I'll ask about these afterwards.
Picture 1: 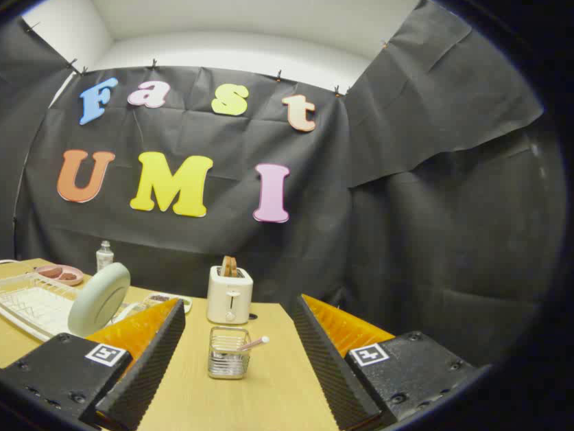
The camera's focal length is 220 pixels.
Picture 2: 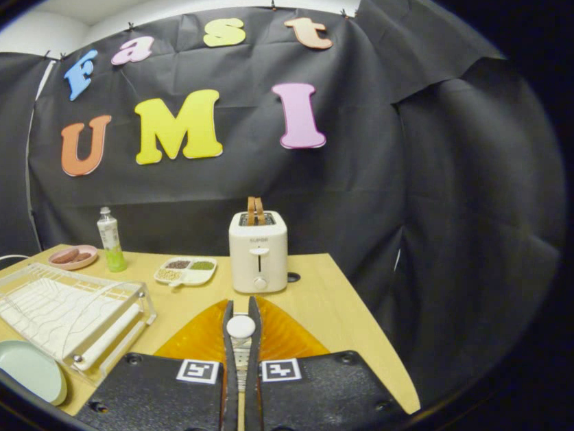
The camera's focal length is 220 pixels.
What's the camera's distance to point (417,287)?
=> 27.5 inches
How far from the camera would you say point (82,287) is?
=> 12.4 inches
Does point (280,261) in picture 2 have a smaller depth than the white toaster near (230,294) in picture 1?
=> yes
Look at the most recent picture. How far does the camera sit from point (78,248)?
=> 21.1 inches
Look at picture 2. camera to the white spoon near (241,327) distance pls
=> 3.8 inches
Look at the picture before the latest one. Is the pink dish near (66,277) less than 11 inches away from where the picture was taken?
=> no
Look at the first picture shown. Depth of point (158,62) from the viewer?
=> 35.3 inches
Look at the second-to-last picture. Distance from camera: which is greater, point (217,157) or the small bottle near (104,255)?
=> point (217,157)
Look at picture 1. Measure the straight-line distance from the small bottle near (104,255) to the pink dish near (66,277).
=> 8.9 inches
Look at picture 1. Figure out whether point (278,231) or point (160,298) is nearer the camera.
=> point (160,298)
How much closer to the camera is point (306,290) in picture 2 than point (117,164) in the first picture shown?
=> 11.2 inches
